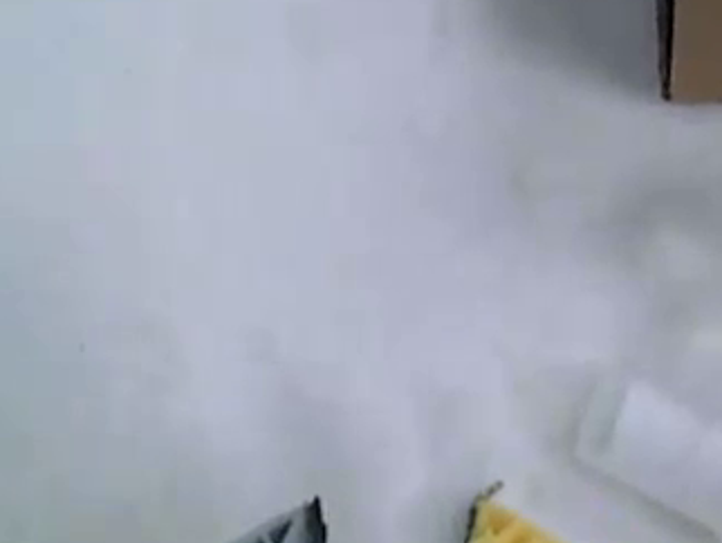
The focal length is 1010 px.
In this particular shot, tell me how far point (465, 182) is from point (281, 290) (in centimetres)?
4.1

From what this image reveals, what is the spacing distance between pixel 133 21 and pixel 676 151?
125 millimetres

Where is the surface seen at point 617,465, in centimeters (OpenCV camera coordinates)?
(4.3, 3.2, 16.4)

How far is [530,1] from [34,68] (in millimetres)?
113

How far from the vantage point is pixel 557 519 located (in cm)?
16.4

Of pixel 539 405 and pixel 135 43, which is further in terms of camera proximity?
pixel 135 43

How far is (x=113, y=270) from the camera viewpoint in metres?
0.209

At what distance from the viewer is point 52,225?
0.718 ft

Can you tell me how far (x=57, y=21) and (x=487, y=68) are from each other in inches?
4.12

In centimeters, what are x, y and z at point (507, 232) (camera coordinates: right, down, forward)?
(2.7, -0.7, 18.8)

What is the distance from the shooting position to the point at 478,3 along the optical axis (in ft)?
0.694

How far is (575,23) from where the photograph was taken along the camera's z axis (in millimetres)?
202

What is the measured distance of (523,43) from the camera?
0.204 m

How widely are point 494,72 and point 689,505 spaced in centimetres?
9.3

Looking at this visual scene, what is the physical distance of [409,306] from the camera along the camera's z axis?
0.613ft

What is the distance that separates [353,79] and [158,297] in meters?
0.060

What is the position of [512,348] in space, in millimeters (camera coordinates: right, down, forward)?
(27, 14, 178)

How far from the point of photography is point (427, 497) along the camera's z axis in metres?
0.171

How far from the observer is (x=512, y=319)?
18.0 centimetres
